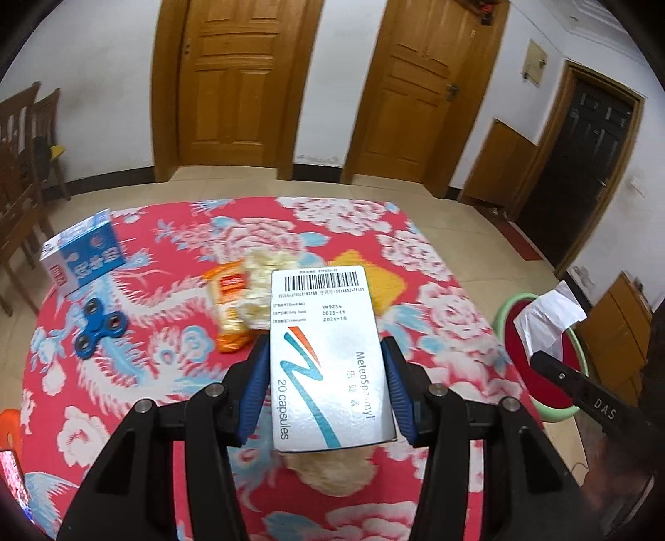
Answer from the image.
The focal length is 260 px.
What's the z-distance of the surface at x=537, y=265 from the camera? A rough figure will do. The surface at x=537, y=265 sits about 1.68 m away.
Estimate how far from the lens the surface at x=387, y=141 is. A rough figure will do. That's 1.82 m.
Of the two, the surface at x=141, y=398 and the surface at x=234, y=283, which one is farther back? Looks like the surface at x=234, y=283.
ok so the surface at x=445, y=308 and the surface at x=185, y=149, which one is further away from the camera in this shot Farther: the surface at x=185, y=149
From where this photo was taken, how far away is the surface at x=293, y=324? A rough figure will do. I'd say 0.11 m.
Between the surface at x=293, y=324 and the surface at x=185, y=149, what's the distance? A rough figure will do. Approximately 2.03 m.
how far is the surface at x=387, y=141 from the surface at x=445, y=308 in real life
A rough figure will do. That's roughly 1.92 m.
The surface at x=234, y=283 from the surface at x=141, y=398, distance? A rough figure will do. Around 0.14 m, point to point.
